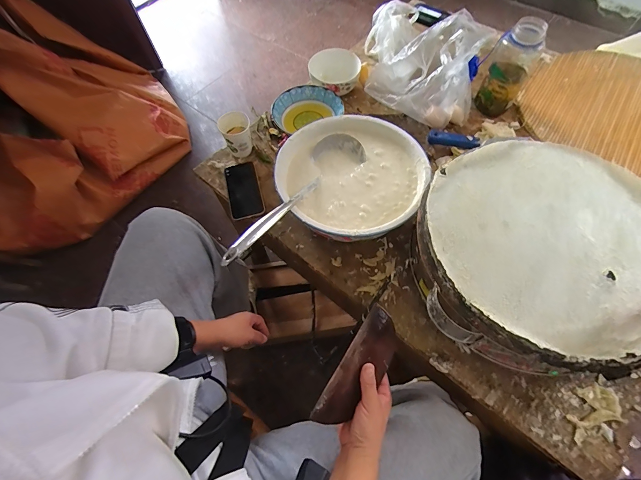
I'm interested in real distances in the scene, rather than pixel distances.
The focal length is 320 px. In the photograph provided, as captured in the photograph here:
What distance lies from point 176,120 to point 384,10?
0.936m

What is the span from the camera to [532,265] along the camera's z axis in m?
0.454

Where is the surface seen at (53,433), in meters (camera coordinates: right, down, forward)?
(-0.172, 0.125, 0.206)

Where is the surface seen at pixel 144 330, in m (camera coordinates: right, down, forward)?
(-0.228, 0.117, 0.413)

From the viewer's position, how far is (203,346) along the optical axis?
1.628 ft

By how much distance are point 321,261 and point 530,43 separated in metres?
0.637

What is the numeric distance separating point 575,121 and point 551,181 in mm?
400

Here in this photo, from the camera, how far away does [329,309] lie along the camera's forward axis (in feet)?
3.191

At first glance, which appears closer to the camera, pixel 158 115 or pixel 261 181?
pixel 261 181

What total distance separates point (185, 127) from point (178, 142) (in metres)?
0.098

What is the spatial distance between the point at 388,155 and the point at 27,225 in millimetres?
1227

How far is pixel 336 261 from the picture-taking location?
24.76 inches

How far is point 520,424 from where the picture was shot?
19.50 inches

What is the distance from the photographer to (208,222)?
4.146 ft

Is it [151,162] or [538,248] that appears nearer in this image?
[538,248]

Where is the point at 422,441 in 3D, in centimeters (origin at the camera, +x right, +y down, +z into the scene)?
(14.2, 28.3, 44.6)

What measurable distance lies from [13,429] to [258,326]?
0.410 m

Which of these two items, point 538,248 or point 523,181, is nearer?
point 538,248

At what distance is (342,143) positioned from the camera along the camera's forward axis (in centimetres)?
68.9

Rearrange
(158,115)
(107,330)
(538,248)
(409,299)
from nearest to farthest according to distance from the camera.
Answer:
(107,330) < (538,248) < (409,299) < (158,115)

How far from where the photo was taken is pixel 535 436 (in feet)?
1.598

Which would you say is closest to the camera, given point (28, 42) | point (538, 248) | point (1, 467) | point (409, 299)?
point (1, 467)

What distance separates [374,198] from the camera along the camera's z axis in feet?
2.015
